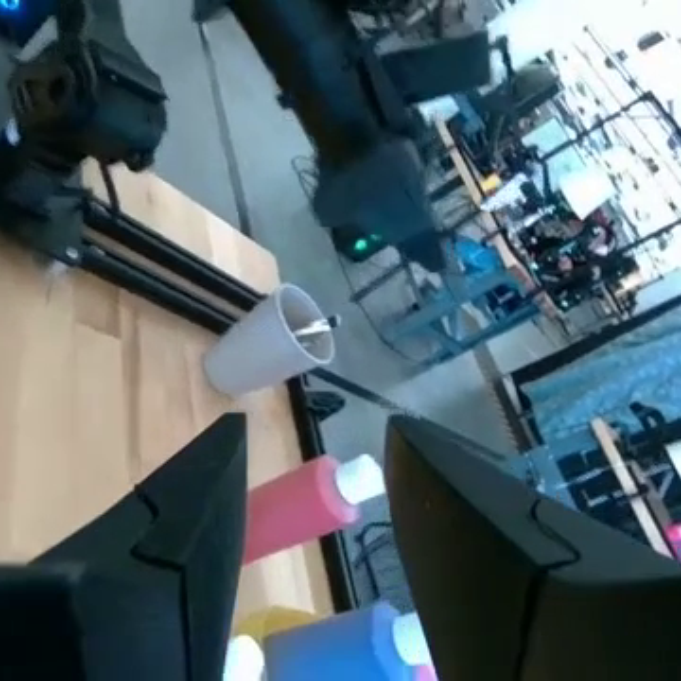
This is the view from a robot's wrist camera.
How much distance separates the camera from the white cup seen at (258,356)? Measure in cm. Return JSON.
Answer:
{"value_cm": 56.7}
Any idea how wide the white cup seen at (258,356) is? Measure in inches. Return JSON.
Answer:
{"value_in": 2.7}
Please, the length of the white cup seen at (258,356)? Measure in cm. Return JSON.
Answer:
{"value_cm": 12.6}
